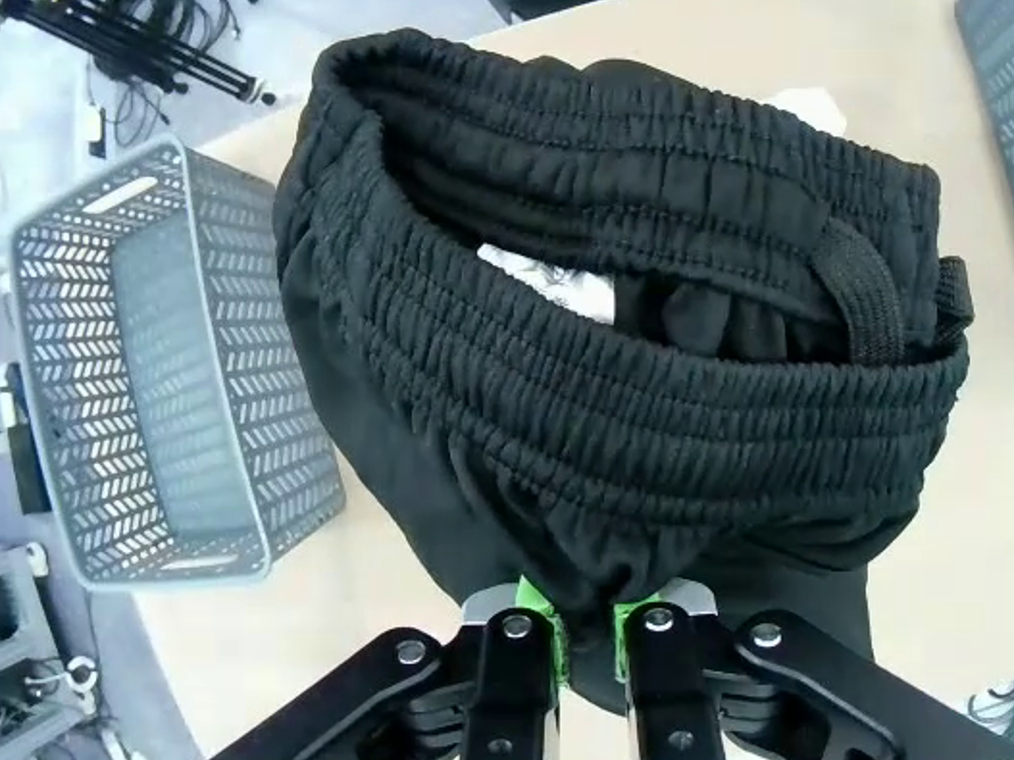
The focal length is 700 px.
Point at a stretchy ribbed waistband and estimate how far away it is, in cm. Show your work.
Position in the image: (624, 403)
Endpoints: (580, 505), (659, 79)
Span in pixels = √((659 − 580)² + (505 − 79)²) = 433 px
Physical span ≈ 7.0 cm
Distance from the camera = focal length × physical span / span in pixels = 700 × 7.0 / 433 = 11.3 cm
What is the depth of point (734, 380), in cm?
10.7
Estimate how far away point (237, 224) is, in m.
0.452
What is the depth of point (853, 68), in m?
0.449
